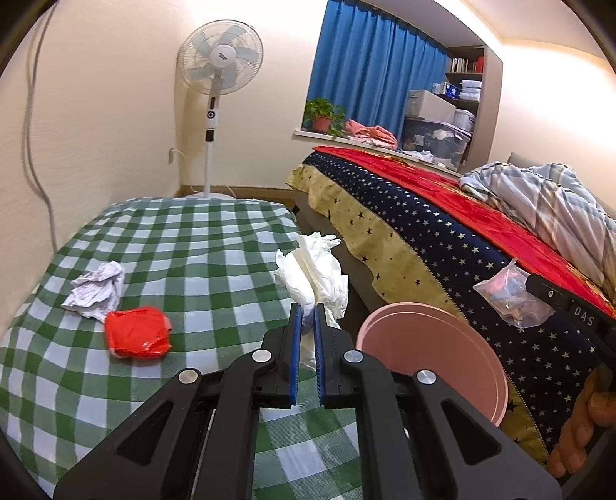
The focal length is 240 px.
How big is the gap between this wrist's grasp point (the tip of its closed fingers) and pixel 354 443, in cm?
12.9

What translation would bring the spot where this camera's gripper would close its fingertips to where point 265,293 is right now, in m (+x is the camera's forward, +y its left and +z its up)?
(0.165, 0.054, -0.018)

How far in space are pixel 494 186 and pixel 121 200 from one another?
133.6 centimetres

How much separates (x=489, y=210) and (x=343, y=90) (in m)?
1.996

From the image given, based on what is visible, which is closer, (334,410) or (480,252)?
(334,410)

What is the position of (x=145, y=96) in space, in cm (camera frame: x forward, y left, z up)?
(54.5, 56.8, 54.2)

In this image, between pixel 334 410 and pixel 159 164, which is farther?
pixel 159 164

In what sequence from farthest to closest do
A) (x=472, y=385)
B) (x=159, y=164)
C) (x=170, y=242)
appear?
(x=159, y=164), (x=170, y=242), (x=472, y=385)

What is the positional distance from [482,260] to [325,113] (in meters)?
1.686

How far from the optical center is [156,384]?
15.9 cm

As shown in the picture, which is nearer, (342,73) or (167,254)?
(167,254)

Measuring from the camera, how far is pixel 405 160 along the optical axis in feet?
5.835

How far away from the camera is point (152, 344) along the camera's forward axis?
174 millimetres

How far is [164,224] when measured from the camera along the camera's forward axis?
417 mm

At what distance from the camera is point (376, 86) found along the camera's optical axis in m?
1.914

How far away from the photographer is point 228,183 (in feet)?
4.834

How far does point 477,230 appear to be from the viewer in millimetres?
343

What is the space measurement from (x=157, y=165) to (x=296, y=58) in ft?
3.578

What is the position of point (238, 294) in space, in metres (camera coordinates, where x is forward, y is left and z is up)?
(0.289, 0.088, -0.054)

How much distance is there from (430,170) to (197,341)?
225.1cm

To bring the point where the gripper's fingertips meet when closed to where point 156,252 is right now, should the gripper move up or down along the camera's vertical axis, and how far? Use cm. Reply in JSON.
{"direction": "up", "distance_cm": 3.2}

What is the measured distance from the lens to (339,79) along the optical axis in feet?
5.969

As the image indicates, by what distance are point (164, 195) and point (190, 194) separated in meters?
0.337

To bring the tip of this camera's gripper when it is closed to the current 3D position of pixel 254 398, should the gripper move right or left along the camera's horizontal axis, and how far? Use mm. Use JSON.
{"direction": "left", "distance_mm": 17}

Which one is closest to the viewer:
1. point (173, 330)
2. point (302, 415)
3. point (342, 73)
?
point (302, 415)

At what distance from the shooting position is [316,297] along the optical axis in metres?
0.122

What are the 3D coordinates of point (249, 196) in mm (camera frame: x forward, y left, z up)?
(1556, 401, 373)
